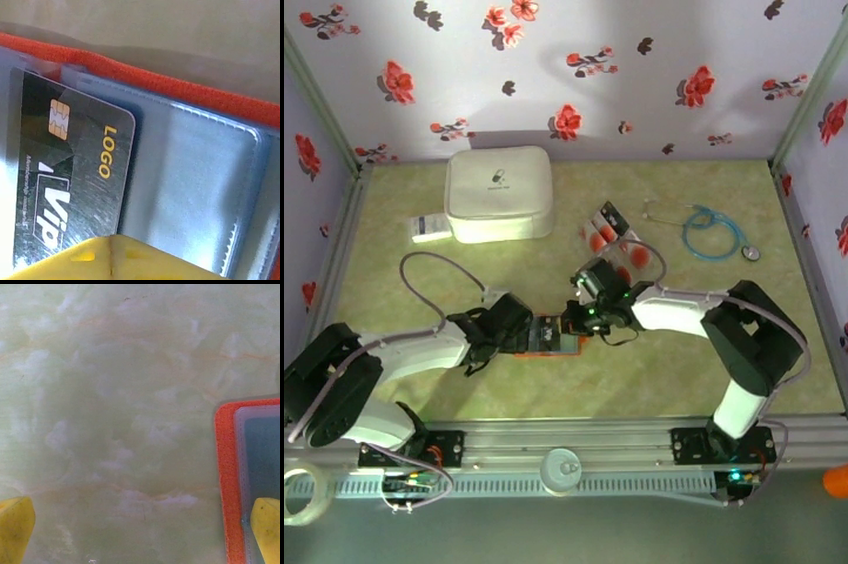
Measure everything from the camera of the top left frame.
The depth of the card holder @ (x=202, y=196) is 4 in.
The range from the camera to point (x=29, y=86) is 5 in.
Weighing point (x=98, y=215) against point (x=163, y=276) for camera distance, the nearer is point (x=163, y=276).
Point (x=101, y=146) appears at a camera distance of 4 in.
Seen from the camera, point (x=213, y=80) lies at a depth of 4 in.
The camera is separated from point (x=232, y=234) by 4 in.
